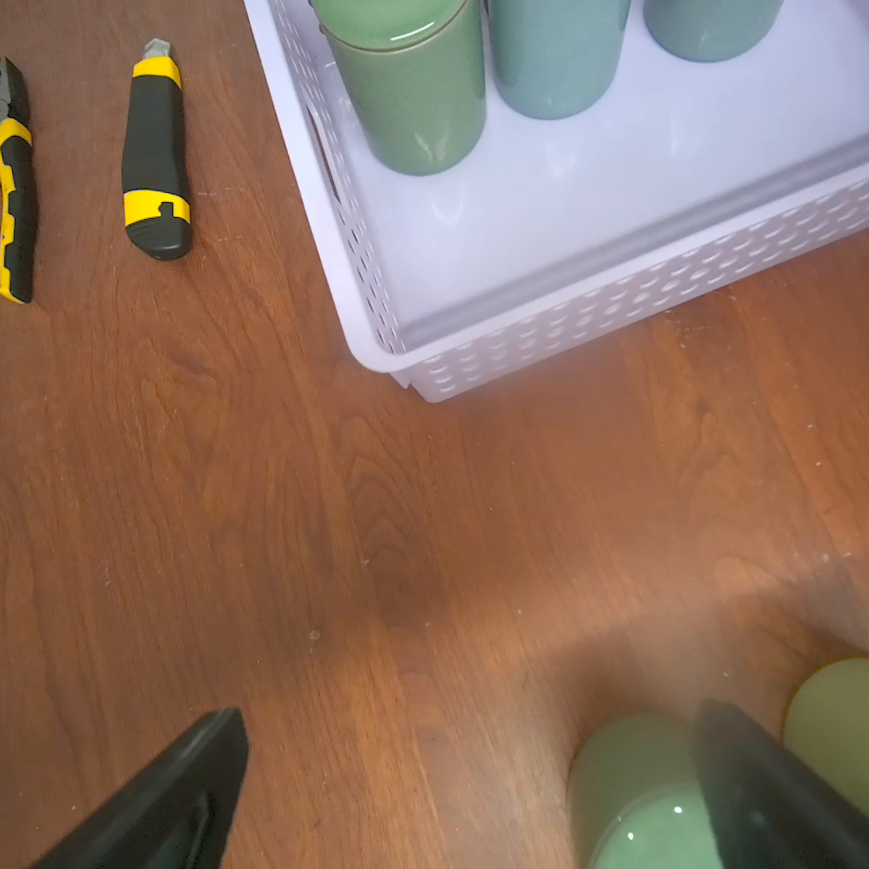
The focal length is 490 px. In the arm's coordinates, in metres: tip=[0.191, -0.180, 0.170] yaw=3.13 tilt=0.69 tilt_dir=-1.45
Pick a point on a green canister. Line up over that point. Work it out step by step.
Green canister: pixel (409, 46)
Where the gripper would land: (508, 616)
Offset right in the image ~ -0.038 m
Offset up in the image ~ 0.245 m
Image right, in the arm's axes = (cos(yaw), sin(yaw)) = (cos(3.13), sin(3.13)) = (-1.000, 0.012)
Image up, in the arm's axes = (-sin(yaw), cos(yaw)) = (-0.012, -1.000)
Move = offset right * image right + offset up * image up = -0.038 * (-1.000, 0.012) + 0.245 * (-0.012, -1.000) = (0.035, -0.245) m
Target = tip + move = (0.191, -0.180) + (0.035, -0.245) = (0.226, -0.425) m
Distance to move = sqrt(0.035**2 + (-0.245)**2) = 0.247 m
Lined up to begin with (within 0.02 m)? 0.247 >= 0.02, so no
